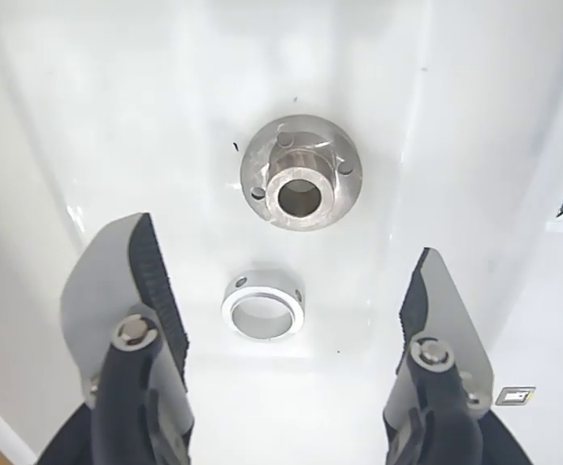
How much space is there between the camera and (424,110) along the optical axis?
0.167 metres

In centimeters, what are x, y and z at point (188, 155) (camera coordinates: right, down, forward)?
(-4.4, -3.6, 18.6)

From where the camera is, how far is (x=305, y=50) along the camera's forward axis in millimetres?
157

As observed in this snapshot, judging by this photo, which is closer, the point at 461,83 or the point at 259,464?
the point at 461,83

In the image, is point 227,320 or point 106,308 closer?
point 106,308

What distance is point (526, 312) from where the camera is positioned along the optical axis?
1.177m

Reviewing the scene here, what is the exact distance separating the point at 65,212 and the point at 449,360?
0.667ft

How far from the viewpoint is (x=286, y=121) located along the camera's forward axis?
0.171m

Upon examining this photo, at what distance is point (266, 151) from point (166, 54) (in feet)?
0.186

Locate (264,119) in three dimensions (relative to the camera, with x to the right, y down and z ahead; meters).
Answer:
(-0.007, -0.050, 0.174)

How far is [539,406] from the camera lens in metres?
1.520

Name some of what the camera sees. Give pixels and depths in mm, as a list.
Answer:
- dull brushed-metal hub (303,183): 170 mm
- glossy white plastic tray (105,62): 164 mm

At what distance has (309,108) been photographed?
17.0 cm

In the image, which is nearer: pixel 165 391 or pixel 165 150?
pixel 165 391

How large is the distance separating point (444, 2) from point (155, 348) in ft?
0.505

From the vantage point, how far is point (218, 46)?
15.8 cm

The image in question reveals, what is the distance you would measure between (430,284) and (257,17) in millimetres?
118

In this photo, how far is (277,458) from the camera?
360mm
